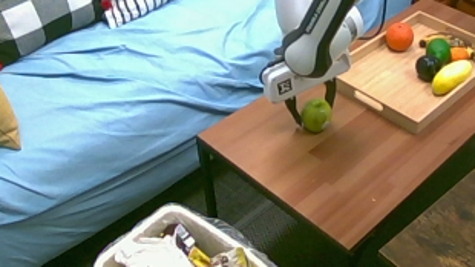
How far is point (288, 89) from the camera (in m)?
1.278
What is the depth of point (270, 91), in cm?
125.6
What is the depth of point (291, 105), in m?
1.314
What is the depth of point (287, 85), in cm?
127.0
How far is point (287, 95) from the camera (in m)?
1.284
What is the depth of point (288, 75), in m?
1.260
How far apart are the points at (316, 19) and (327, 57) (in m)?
0.077
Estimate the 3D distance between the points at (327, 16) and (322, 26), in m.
0.024
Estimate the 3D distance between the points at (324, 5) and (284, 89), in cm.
30.8
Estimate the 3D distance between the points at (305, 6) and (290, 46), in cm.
10.5
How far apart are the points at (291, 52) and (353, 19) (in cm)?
13.8
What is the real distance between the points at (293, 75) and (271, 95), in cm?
6.1
